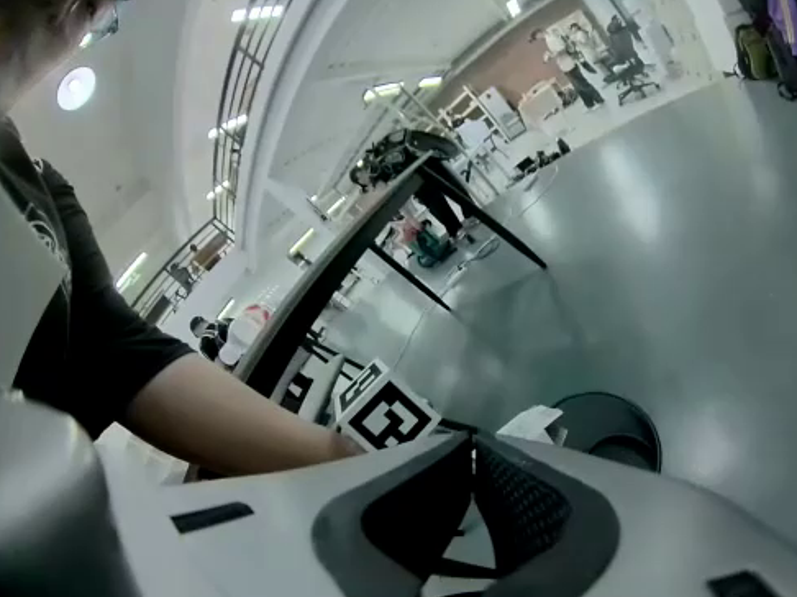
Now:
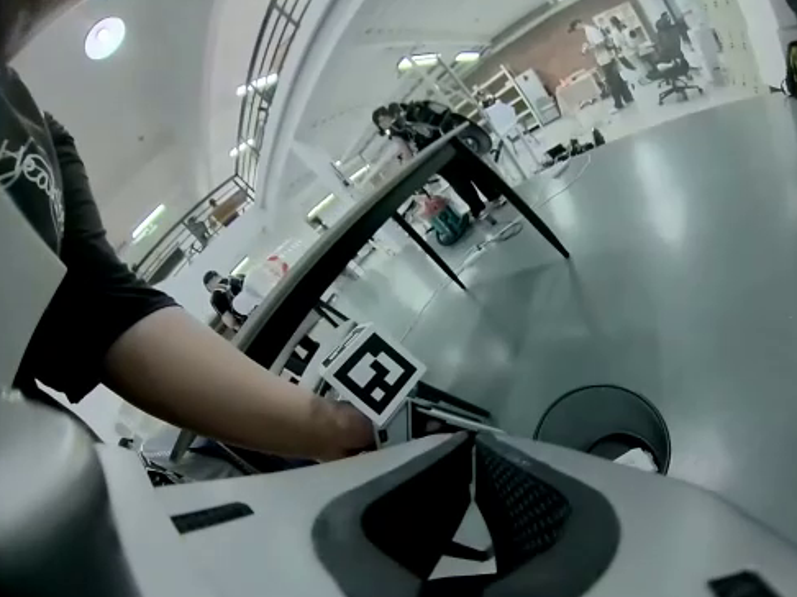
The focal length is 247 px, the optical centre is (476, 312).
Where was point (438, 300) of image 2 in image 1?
[426, 323]
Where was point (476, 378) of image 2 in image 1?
[471, 396]
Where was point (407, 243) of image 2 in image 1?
[389, 271]
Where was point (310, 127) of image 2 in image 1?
[283, 164]
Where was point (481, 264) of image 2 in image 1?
[464, 283]
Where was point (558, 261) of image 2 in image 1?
[536, 273]
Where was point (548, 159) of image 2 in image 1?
[518, 173]
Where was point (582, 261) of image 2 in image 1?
[560, 270]
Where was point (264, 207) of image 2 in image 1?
[245, 248]
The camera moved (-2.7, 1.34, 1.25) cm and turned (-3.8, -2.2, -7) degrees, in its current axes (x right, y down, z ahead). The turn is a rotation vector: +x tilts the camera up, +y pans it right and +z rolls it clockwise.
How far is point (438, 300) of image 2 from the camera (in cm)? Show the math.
In image 1: (426, 323)
Lens distortion: small
With the camera's turn undone = (426, 323) rotated by (3.8, 2.2, 7) degrees = (436, 301)
Disparity in x = 436 - 438 = -2 px, too small to triangulate
Depth: about 170.4 cm
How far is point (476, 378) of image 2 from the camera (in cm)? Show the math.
In image 1: (471, 396)
Lens distortion: small
With the camera's turn undone = (471, 396) rotated by (3.8, 2.2, 7) degrees = (471, 377)
Disparity in x = 471 - 476 = -5 px, too small to triangulate
Depth: about 100.1 cm
